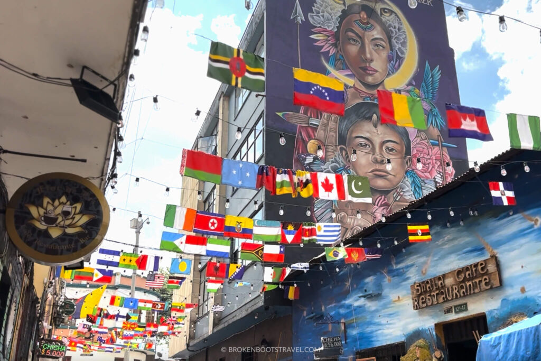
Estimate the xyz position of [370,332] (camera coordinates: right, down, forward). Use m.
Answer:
(3.09, 4.71, 14.62)

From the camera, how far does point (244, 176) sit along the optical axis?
12.7 meters

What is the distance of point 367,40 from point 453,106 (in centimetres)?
1441

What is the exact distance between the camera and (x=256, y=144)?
21.9 m

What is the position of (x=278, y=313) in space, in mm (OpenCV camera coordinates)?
(336, 5841, 20656)

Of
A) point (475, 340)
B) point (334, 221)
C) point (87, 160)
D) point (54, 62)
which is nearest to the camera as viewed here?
point (54, 62)

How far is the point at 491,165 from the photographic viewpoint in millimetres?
10805

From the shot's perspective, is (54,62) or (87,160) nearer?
(54,62)

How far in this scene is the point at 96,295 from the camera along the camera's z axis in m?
25.5

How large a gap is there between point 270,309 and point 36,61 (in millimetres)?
16171

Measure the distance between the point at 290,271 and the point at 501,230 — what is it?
8.68 m

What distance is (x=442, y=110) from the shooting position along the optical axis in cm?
2461

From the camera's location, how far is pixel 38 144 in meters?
7.43

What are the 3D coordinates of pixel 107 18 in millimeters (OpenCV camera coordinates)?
(-1855, -1846, 5359)

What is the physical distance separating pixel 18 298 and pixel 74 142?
5115 millimetres

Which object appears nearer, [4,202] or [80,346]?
[4,202]

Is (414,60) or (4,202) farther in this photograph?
(414,60)

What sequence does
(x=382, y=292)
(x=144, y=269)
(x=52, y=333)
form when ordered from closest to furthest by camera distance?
1. (x=382, y=292)
2. (x=144, y=269)
3. (x=52, y=333)

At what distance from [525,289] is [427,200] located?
3661 mm

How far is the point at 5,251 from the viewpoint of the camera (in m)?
7.25

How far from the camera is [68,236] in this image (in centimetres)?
634

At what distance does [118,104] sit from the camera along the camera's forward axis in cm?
650

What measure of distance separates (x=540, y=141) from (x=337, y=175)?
500 centimetres
